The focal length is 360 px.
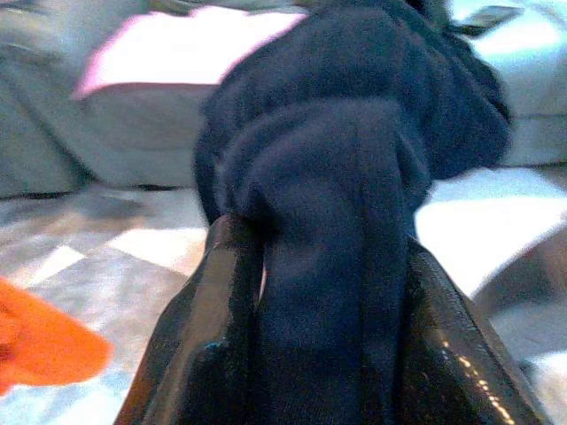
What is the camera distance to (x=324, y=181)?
71 mm

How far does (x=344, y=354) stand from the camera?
0.221 ft

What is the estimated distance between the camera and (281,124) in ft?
0.265

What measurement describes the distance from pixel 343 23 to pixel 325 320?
7.7 centimetres

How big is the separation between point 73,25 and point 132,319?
72.2 cm

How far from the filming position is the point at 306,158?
0.239ft

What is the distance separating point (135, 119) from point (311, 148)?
2.986 ft

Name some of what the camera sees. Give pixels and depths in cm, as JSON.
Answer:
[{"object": "navy cloth", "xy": [337, 222], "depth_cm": 6.8}]

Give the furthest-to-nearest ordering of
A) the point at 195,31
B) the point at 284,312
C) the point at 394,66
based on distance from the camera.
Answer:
the point at 195,31 > the point at 394,66 > the point at 284,312

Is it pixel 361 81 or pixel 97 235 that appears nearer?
pixel 361 81

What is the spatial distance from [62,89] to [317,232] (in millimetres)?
1020

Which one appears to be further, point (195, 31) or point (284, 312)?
point (195, 31)

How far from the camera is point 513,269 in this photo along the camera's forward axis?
12.76 inches

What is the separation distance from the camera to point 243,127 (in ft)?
0.319

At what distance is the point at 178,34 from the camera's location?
904mm

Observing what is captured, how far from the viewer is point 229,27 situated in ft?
3.020

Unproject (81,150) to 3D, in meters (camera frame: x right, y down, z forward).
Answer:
(-0.586, -0.177, 1.013)

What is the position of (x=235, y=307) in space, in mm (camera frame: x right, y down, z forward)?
(-9, 17, 62)
